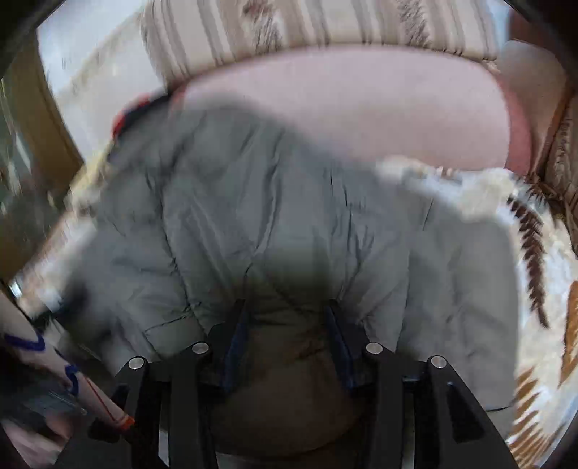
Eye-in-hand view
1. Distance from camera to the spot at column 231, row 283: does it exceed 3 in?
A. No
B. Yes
B. Yes
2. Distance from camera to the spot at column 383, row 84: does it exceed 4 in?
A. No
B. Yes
B. Yes
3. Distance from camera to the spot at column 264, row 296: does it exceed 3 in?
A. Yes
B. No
A. Yes
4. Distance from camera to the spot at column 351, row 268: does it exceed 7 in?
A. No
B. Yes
A. No
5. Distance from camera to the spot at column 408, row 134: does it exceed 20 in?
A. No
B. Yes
A. No
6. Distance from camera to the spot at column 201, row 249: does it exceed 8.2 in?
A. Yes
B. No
B. No
